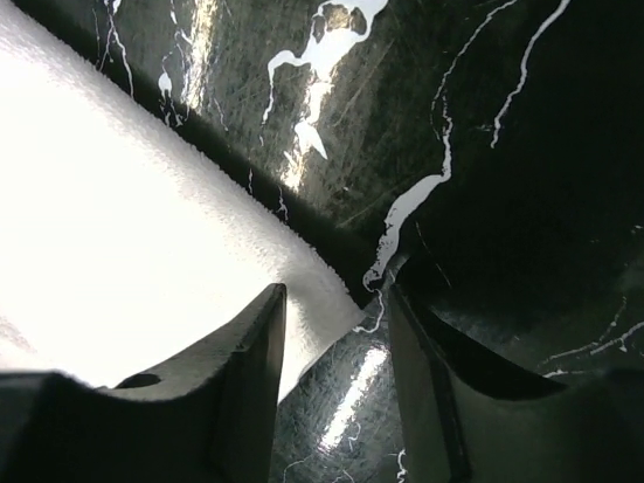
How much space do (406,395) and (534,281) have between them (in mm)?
52

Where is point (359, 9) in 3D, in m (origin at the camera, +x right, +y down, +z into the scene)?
(0.010, -0.061, 0.118)

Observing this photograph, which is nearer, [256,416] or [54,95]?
[256,416]

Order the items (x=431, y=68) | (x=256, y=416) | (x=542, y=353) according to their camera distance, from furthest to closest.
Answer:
(x=542, y=353), (x=431, y=68), (x=256, y=416)

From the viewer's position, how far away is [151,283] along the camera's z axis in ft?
0.62

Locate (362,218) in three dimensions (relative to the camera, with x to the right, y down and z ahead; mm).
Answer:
(13, -7, 145)

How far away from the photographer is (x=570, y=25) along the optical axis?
0.322 feet

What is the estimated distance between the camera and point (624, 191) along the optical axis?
108 mm

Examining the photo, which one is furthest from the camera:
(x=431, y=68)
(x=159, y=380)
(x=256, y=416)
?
(x=431, y=68)

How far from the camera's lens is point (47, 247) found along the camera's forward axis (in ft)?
0.70

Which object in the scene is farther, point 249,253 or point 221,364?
point 249,253

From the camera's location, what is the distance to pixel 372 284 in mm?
154

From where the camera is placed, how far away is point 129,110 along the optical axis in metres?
0.16

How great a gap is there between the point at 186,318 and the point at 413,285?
97 millimetres

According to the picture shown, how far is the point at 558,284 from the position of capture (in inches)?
4.93

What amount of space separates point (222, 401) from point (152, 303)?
0.14m

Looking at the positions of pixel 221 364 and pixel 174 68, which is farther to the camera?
pixel 174 68

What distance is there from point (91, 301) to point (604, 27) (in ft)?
0.72

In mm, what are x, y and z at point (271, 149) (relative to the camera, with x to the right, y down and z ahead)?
(-16, -30, 149)

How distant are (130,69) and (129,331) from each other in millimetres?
117

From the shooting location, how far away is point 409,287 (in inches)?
5.84

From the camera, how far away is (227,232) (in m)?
0.16

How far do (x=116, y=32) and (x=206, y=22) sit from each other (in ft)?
0.13
